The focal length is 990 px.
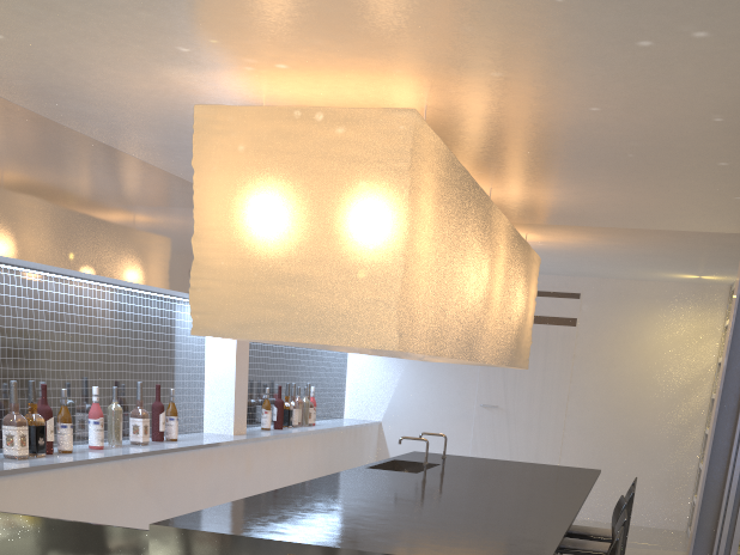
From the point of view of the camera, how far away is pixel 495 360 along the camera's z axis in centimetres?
331

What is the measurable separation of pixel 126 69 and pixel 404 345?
2.47 ft

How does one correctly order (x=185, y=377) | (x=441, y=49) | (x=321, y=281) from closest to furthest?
(x=441, y=49) → (x=321, y=281) → (x=185, y=377)

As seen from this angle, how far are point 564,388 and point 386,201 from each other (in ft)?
11.9

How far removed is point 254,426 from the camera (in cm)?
444

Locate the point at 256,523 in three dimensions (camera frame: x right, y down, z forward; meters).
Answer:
(-0.25, 0.50, 2.14)

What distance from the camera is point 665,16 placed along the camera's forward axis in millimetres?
1698

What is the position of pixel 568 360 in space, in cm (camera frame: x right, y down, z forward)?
(105, 42, 548)

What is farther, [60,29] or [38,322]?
[38,322]

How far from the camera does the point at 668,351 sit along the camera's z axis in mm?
5359

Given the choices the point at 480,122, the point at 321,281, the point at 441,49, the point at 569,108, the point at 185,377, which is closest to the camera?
the point at 441,49

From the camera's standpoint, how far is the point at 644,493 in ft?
17.4

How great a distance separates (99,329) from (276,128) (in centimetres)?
131

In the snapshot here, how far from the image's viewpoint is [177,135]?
9.30 feet

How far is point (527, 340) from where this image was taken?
4.12 metres

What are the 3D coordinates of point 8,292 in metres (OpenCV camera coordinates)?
(-0.94, 0.04, 2.77)

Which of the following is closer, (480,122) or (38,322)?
(480,122)

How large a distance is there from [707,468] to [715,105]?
5.43ft

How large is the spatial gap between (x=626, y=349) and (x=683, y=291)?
37 cm

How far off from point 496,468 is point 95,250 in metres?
1.76

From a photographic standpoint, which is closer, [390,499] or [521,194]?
[390,499]

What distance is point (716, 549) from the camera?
3386mm

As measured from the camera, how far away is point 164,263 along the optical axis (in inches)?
132
